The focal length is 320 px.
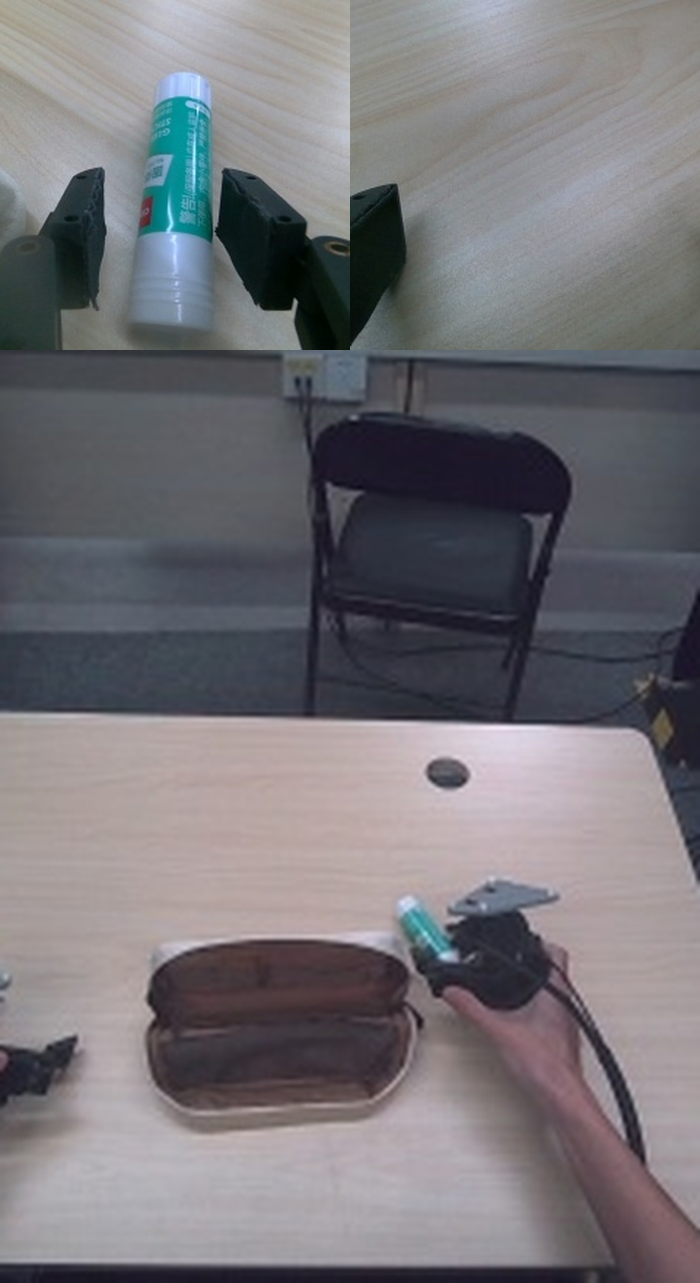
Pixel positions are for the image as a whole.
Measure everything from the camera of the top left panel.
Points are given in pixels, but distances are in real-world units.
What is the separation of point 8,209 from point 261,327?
9.5 cm

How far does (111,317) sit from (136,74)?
0.119 m

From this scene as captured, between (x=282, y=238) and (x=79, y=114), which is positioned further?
(x=79, y=114)

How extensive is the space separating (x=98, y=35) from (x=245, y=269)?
0.156 meters

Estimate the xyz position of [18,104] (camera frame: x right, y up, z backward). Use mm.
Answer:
(-77, 35, -148)

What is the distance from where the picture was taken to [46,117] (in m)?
0.146

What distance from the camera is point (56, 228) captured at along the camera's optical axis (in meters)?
0.066

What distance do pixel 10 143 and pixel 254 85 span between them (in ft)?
0.413

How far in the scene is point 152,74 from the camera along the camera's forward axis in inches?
6.64

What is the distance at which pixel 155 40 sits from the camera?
0.184 metres

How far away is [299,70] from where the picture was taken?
183 mm

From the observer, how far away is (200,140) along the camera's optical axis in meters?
0.103

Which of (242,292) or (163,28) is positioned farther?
(163,28)

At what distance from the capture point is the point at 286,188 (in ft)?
0.468

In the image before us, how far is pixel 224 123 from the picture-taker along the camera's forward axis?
15.7 centimetres

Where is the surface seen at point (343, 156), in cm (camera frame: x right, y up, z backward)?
(7.6, 0.8, -15.5)

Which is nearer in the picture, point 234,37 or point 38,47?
point 38,47
